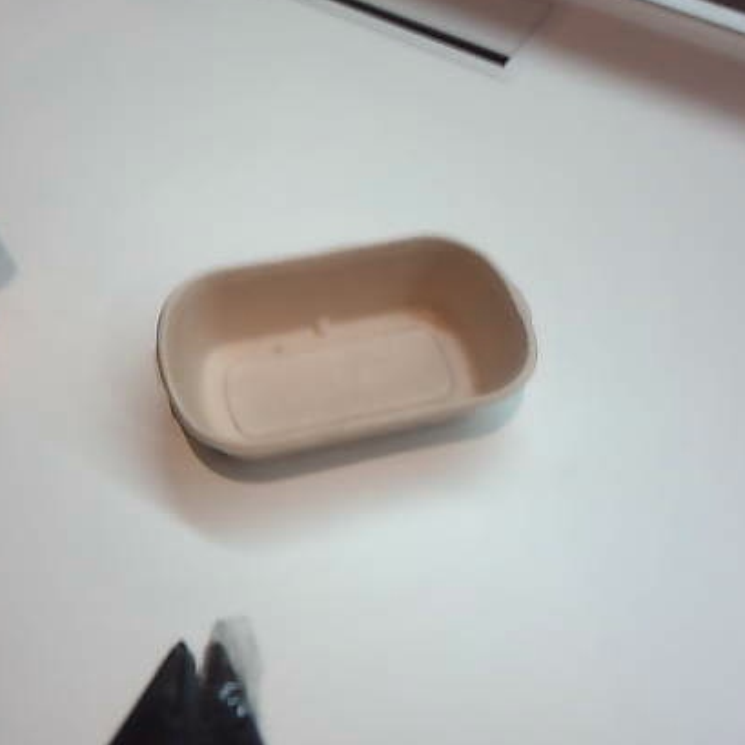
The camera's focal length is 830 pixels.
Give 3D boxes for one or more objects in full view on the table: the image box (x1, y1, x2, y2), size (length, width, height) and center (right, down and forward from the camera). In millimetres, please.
- beige rectangular bowl: [157, 239, 536, 459]; [187, 112, 47]; [-16, -6, 443] mm

